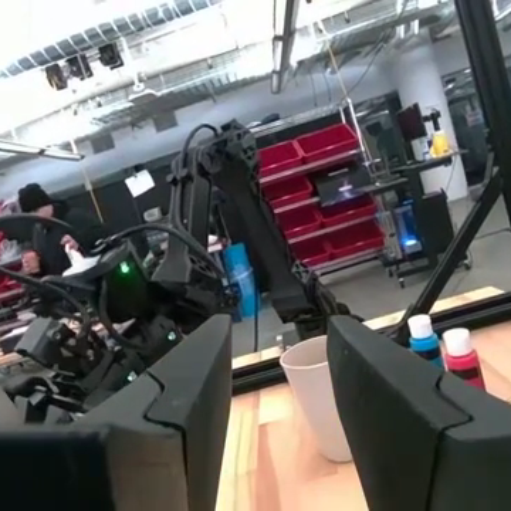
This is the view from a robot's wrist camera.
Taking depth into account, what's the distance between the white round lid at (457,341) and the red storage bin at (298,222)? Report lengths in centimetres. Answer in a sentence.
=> The vector from the white round lid at (457,341) to the red storage bin at (298,222) has a length of 406.7 centimeters.
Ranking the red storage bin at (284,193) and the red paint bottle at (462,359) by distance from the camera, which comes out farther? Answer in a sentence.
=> Between the red storage bin at (284,193) and the red paint bottle at (462,359), the more distant from the lens is the red storage bin.
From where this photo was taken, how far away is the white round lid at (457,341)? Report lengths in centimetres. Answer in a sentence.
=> From the lens, the white round lid at (457,341) is about 49.2 centimeters away.
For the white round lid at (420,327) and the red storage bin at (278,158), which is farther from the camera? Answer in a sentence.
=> In terms of distance to the camera, between the white round lid at (420,327) and the red storage bin at (278,158) the larger belongs to the red storage bin.
